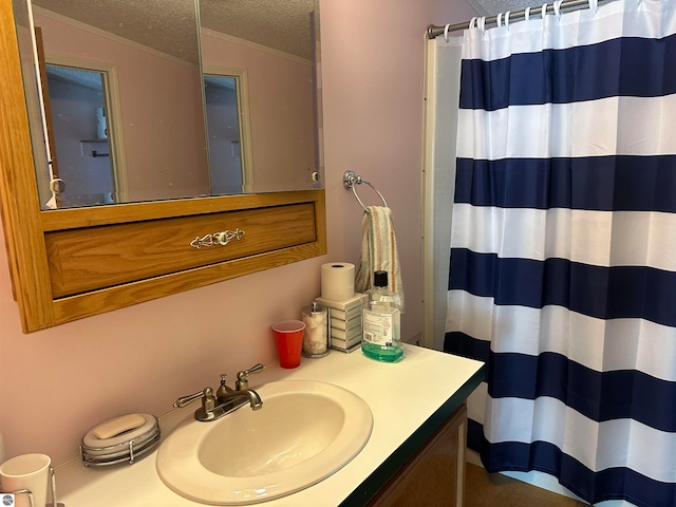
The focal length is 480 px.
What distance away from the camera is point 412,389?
117cm

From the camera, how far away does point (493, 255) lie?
1803 mm

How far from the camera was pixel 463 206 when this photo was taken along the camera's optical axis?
1.84m

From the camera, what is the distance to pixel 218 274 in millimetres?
980

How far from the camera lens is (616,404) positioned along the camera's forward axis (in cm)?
165

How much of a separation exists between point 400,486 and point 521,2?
7.14 feet

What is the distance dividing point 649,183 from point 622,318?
17.4 inches

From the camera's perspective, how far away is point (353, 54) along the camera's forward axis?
1.52m

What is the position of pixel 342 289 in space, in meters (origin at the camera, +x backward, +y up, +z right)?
(-1.41, -0.11, 0.01)

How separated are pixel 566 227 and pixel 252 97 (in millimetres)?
1143

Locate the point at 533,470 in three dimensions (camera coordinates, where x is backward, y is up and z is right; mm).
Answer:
(-1896, -852, 769)

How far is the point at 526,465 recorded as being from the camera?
6.11 feet

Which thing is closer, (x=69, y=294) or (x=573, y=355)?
(x=69, y=294)

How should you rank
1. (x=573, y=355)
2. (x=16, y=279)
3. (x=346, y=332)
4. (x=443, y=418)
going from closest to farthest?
(x=16, y=279) < (x=443, y=418) < (x=346, y=332) < (x=573, y=355)

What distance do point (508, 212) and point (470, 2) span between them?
1.08 m

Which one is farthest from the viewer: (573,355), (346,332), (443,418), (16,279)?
(573,355)

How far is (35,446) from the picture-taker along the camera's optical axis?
0.86 meters

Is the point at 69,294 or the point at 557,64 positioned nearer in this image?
the point at 69,294

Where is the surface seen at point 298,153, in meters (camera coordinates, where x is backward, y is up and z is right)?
(-1.23, 0.25, -0.10)

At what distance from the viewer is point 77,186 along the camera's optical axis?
0.78 m

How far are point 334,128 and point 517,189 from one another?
69 cm

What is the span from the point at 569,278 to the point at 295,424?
1078 millimetres

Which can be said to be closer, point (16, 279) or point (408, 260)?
point (16, 279)
